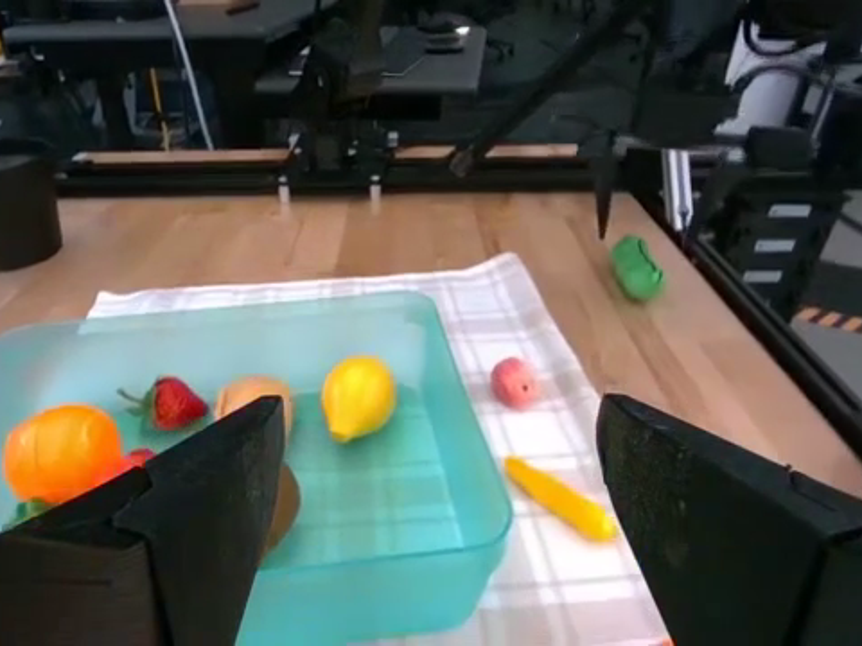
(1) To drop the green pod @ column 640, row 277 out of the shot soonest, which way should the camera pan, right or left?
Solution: left
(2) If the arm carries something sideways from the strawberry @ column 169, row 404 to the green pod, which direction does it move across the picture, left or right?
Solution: right
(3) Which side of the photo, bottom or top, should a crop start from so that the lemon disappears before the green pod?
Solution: bottom
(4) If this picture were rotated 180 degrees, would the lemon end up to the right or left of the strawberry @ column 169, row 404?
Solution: left
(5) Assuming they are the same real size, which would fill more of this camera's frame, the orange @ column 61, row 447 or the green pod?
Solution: the orange
